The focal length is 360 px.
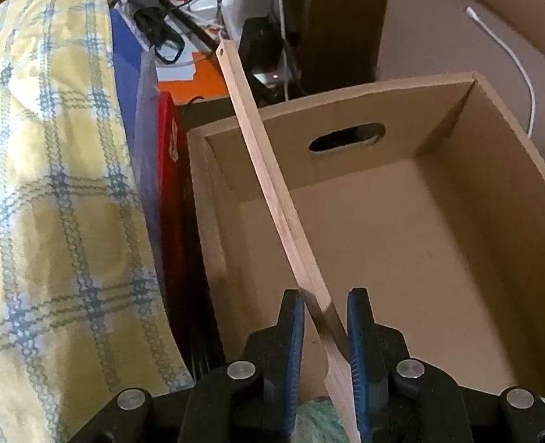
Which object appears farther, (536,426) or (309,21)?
(309,21)

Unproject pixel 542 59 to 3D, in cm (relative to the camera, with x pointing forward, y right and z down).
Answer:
(37.3, 39.1, -24.0)

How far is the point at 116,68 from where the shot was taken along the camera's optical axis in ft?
0.572

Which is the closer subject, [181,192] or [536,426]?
[536,426]

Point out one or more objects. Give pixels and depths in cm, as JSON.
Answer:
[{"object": "long wooden handle", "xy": [262, 160], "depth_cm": 13.1}, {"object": "brown sofa", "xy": [443, 55], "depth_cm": 38.0}, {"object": "yellow plaid cloth", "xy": [18, 207], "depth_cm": 11.0}]

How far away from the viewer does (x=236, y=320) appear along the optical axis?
18.5 centimetres

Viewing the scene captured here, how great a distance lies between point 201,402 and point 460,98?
294mm

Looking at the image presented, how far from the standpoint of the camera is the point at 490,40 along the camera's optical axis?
1.276 feet

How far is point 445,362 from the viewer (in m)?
0.256

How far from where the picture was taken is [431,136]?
0.307m

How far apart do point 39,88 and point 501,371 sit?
380 millimetres

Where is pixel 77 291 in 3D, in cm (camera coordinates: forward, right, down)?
(10.7, -6.7, 2.4)

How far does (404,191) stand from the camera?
325 mm

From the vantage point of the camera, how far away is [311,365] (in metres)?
0.271

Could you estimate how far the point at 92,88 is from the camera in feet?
0.493

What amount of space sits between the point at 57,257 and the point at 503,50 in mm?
542

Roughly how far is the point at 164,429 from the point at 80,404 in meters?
0.043
